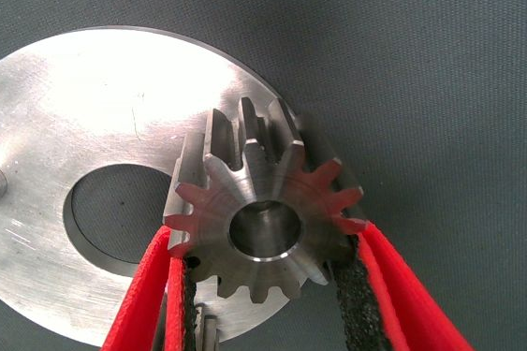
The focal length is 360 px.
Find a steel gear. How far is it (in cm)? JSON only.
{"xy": [257, 222], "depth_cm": 8.2}
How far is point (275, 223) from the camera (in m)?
0.081
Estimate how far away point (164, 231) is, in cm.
8.3
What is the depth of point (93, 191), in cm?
13.2
